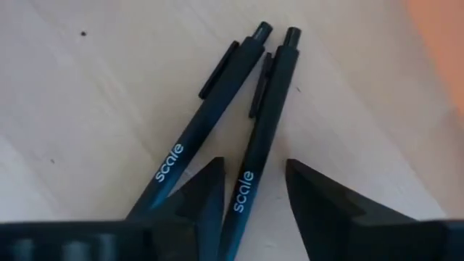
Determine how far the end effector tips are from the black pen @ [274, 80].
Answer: approx 4.2 cm
